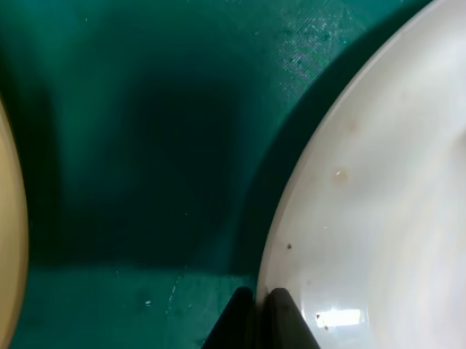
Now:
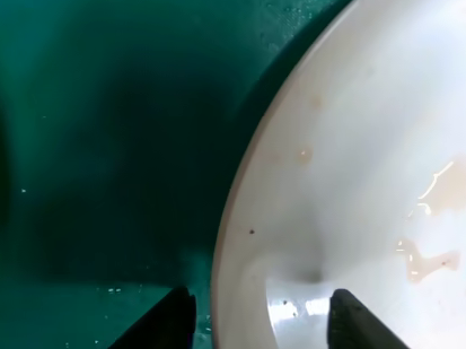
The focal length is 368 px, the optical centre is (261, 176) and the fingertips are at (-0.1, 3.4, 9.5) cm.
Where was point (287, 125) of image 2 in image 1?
[325, 147]
